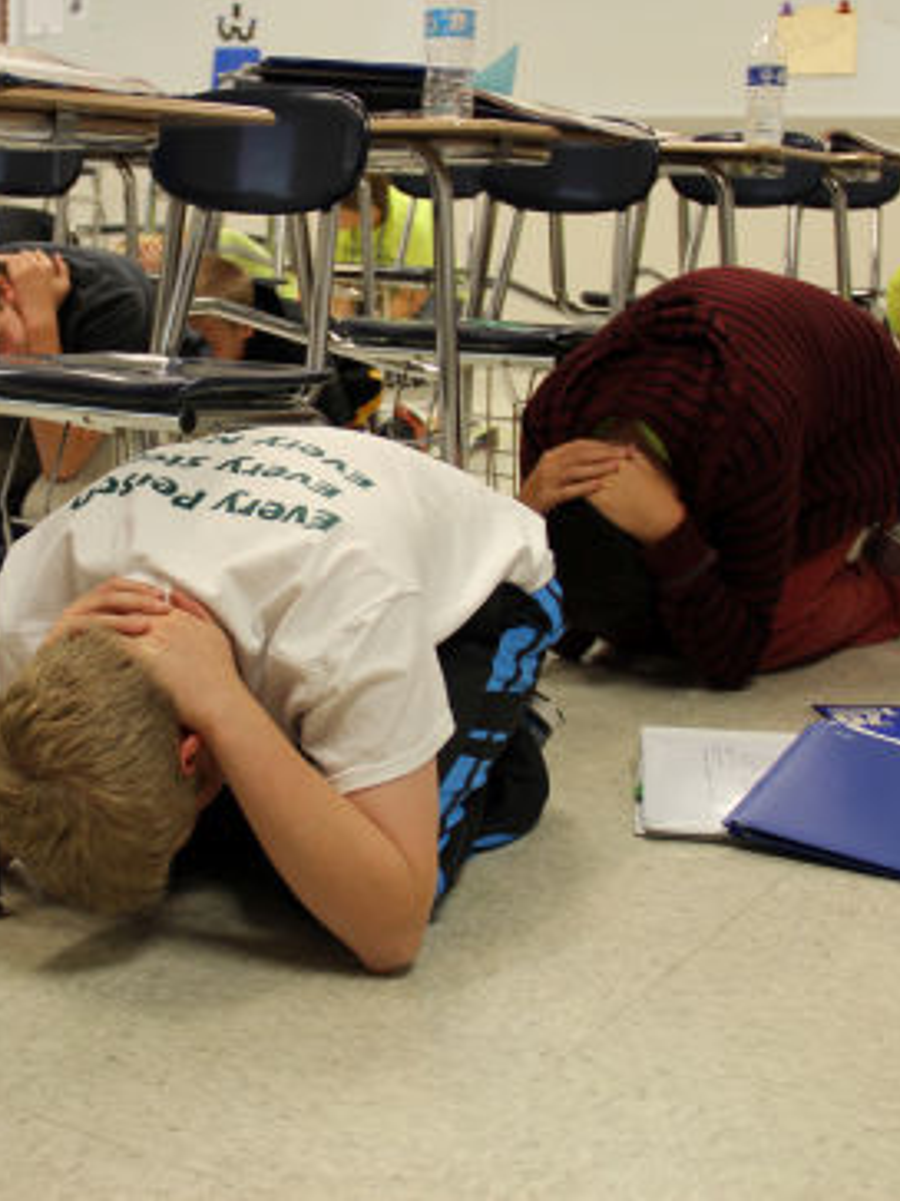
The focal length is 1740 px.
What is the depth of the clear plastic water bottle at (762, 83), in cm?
354.7
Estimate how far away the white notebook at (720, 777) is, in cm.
184.3
